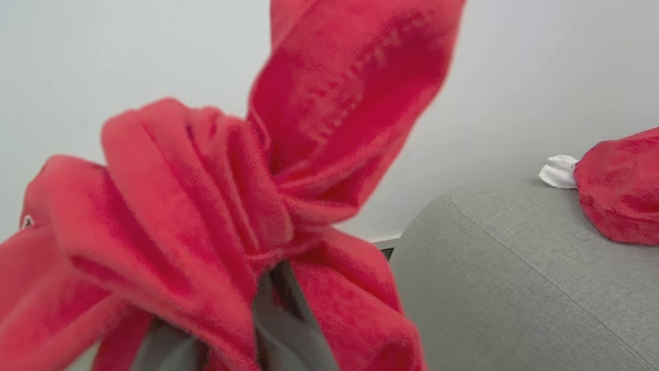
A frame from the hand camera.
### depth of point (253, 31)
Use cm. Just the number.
68.0

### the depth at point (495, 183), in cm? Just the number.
70.2

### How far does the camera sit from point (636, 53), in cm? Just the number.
109.6

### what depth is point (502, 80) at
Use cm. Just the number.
96.0

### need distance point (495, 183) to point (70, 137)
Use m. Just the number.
0.587

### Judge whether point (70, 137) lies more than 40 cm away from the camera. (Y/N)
Y.

